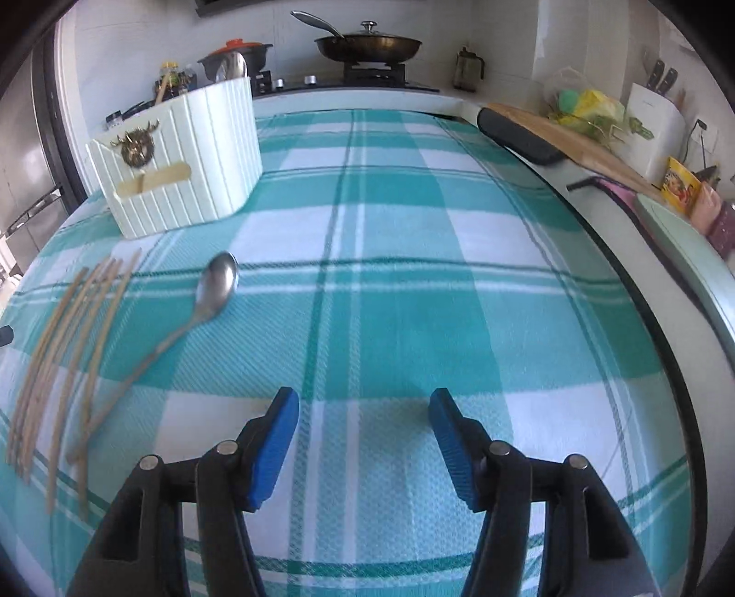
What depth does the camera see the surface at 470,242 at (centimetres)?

approx. 20.8 centimetres

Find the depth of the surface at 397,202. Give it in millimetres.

approx. 245 millimetres

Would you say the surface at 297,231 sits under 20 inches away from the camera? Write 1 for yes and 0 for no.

1

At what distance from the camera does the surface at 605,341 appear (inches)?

approx. 5.8 inches

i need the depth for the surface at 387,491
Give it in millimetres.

approx. 97 millimetres

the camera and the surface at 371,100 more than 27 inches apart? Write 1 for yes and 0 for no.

0

